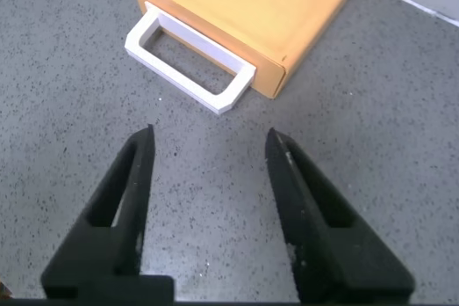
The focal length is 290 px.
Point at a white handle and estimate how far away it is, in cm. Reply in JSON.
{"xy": [156, 18], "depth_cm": 33.0}
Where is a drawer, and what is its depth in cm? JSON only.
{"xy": [267, 24], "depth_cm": 27.6}
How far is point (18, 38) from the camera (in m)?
0.393
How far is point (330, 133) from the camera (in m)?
0.321
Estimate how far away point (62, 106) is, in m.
0.361
